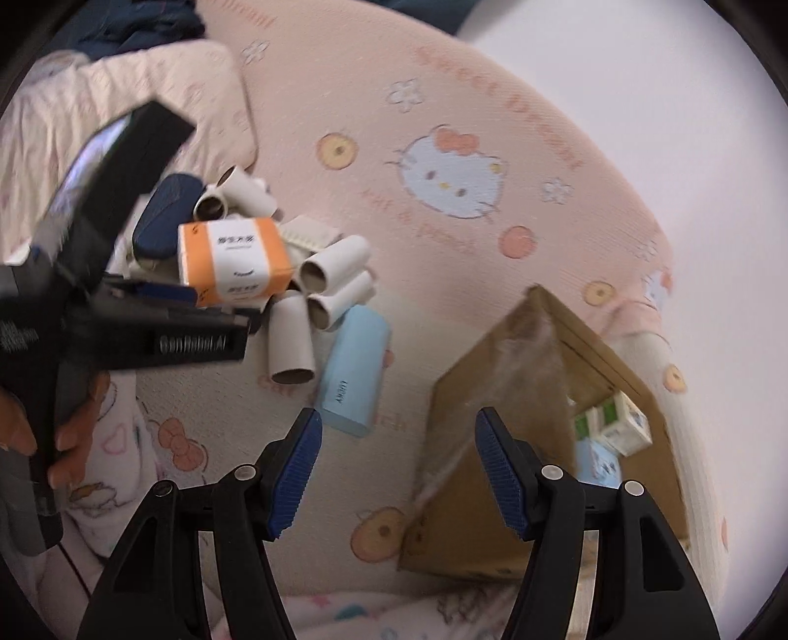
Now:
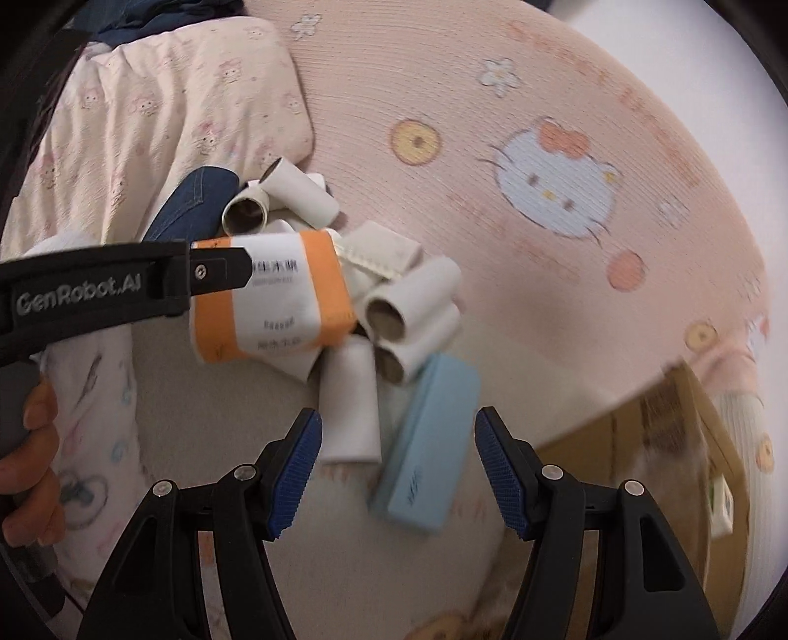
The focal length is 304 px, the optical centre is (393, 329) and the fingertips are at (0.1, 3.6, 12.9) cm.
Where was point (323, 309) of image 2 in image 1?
[272, 265]
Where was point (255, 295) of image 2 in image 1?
[227, 256]
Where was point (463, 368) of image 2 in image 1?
[375, 315]
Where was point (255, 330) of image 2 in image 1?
[228, 278]
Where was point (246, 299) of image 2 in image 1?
[222, 258]
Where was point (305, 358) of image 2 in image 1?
[259, 301]
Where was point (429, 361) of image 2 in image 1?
[348, 309]
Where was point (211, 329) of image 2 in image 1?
[199, 276]
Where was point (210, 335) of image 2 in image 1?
[198, 281]
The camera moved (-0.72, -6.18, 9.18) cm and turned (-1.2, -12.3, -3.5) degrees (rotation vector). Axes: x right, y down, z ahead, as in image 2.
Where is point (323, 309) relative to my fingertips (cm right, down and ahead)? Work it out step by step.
Match in image 1: (272, 265)
Lens distortion: too large to triangulate
Depth by eye ≈ 20.6 cm
Right of the camera = (x − centre x) × depth ÷ focal length = (323 − 393) × 20.6 ÷ 304 = -4.7 cm
Down from the camera = (y − centre y) × depth ÷ focal length = (309 − 329) × 20.6 ÷ 304 = -1.4 cm
Offset = (right, down, depth) − fingertips = (-4.7, -1.4, 20.6) − (0.1, 3.6, 12.9) = (-4.8, -5.0, 7.7) cm
Between the fingers? no
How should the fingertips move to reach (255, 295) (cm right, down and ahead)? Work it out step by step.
Match in image 1: (227, 256)
Lens distortion: too large to triangulate
Depth by eye ≈ 17.8 cm
Right of the camera ≈ -8.7 cm
Down from the camera ≈ -2.2 cm
Offset = (right, down, depth) − fingertips = (-8.7, -2.2, 17.8) − (0.1, 3.6, 12.9) = (-8.8, -5.8, 4.9) cm
Between the fingers? no
